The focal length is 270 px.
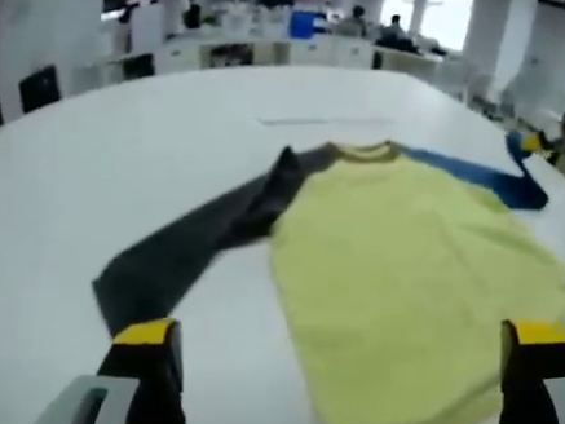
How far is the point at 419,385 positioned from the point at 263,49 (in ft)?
15.453

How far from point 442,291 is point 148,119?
638 millimetres

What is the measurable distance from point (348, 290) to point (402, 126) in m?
0.458

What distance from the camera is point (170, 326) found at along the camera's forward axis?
3.61 inches

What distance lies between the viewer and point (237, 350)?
19.3 centimetres

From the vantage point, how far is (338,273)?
0.809ft

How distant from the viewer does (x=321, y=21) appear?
4.637 metres

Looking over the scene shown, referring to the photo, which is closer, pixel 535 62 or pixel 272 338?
pixel 272 338

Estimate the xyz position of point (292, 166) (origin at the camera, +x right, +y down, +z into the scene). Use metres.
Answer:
(0.013, -0.061, 0.362)

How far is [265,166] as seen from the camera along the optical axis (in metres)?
0.394

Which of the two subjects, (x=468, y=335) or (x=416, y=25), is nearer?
(x=468, y=335)

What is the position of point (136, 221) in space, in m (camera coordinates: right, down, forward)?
(-0.180, 0.012, 0.301)

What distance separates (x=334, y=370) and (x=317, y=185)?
0.728 ft

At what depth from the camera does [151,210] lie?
318 mm

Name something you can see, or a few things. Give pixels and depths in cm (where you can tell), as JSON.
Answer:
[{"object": "white table", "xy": [83, 164]}, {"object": "collar", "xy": [367, 150], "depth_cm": 43.1}, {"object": "dark grey sleeve", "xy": [194, 247], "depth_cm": 26.9}, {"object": "blue sleeve", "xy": [469, 173], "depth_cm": 39.3}]

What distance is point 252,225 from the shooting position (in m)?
0.289

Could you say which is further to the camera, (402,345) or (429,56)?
(429,56)

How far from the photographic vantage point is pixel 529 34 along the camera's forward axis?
2.211m
